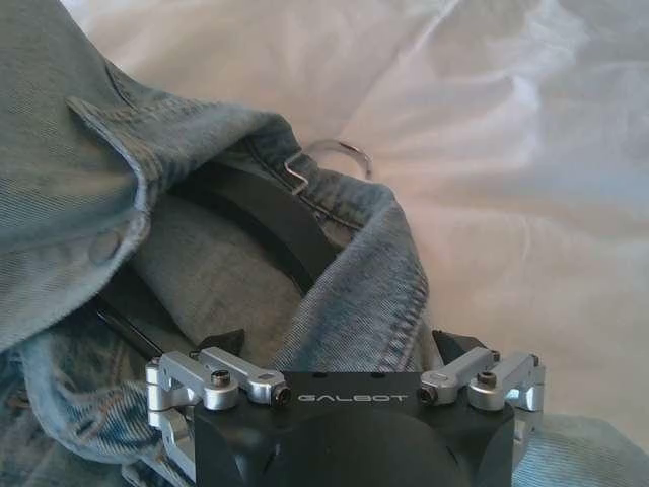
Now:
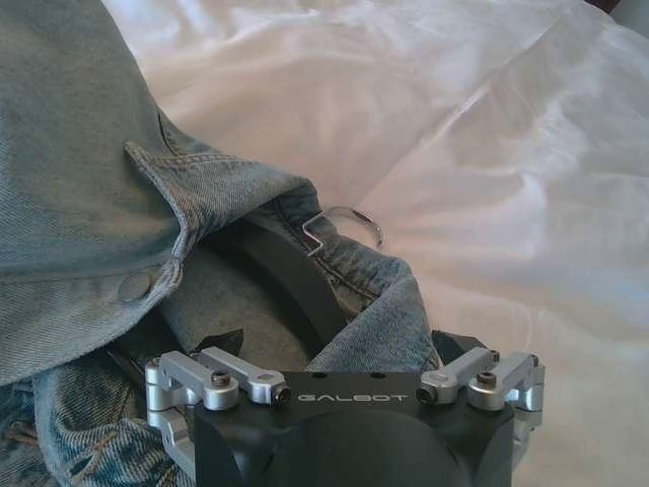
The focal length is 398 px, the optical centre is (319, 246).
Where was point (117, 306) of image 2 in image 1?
[88, 269]
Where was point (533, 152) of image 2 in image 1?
[525, 51]
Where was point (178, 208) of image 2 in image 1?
[133, 160]
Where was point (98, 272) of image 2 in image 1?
[65, 237]
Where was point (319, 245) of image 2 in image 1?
[304, 182]
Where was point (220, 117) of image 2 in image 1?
[177, 60]
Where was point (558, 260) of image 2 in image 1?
[555, 164]
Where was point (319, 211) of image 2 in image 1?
[298, 147]
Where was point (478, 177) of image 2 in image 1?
[464, 86]
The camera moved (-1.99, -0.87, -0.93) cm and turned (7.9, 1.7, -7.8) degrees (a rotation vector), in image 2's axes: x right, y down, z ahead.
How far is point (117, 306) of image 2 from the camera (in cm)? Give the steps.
Same point in image 1: (88, 269)
Lens distortion: small
Without the rotation = (88, 269) rotated by (-7.9, -1.7, 7.8) degrees = (64, 292)
Disparity in x = 64 - 117 = -53 px
Pixels from centre = 64 - 319 = -255 px
Depth = (focal length * move right - pixels from centre * move ahead) / disparity = (398 * (-1.99) - (-255) * (-0.93)) / (-53) = (-792.02 - 237.15) / (-53) = -1029.17 / (-53) = 19.4 cm
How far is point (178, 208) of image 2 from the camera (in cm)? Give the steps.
Same point in image 1: (133, 160)
Lens distortion: small
Without the rotation = (133, 160) rotated by (-7.9, -1.7, 7.8) degrees = (133, 190)
Disparity in x = 133 - 178 = -45 px
Pixels from centre = 133 - 319 = -186 px
Depth = (focal length * move right - pixels from centre * move ahead) / disparity = (398 * (-1.99) - (-186) * (-0.93)) / (-45) = (-792.02 - 172.98) / (-45) = -965 / (-45) = 21.4 cm
